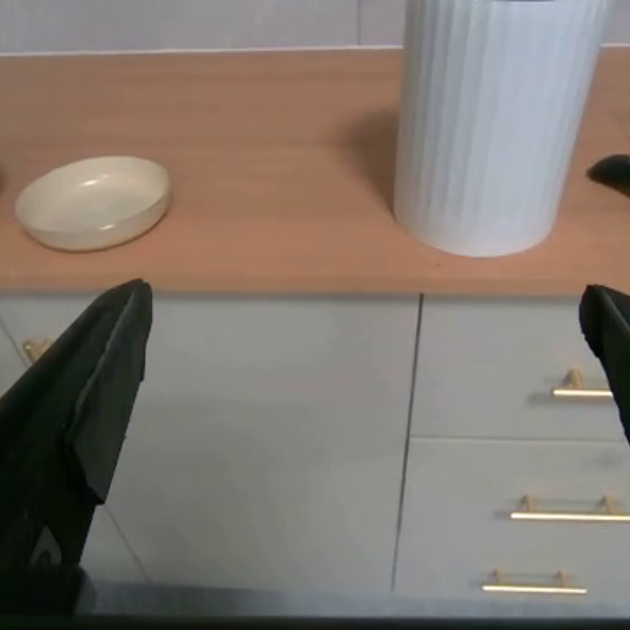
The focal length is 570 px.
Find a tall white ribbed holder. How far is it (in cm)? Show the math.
Position in the image: (496, 114)
Edge pixels: (399, 119), (578, 131)
Size in pixels = sqrt((578 - 399)^2 + (131 - 119)^2) = 179 px
Actual size ≈ 12.9 cm
Depth = focal length * actual size / size in pixels = 570 * 12.9 / 179 = 41.1 cm
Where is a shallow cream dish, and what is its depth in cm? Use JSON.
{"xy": [95, 200], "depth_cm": 53.3}
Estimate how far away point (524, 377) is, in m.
0.531
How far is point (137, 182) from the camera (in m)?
0.538
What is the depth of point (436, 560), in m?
0.801
